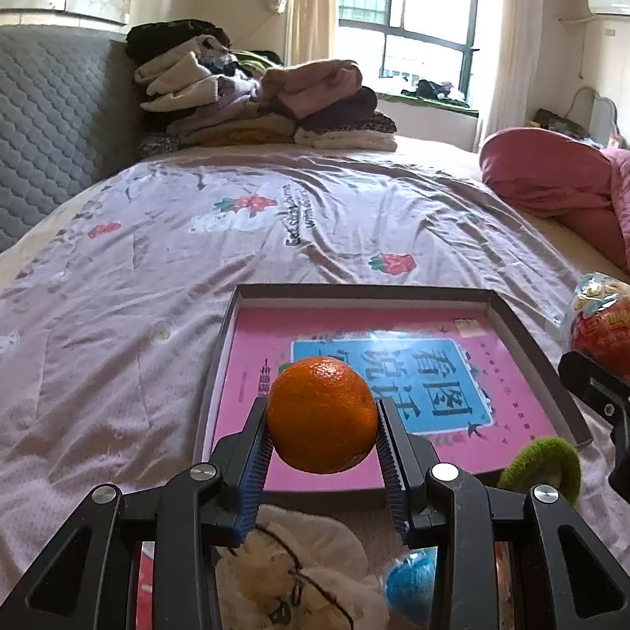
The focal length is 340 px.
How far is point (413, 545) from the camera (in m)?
0.061
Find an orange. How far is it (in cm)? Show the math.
Pixel: (322, 420)
Edges: (266, 415), (377, 415)
Size in the image = 377 - 266 = 111 px
True size ≈ 3.4 cm
Distance from the camera = focal length · true size / size in the image = 340 · 3.4 / 111 = 10.4 cm
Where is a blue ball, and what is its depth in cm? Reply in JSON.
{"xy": [410, 576], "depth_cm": 13.2}
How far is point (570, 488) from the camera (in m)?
0.177
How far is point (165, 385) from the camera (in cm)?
26.8
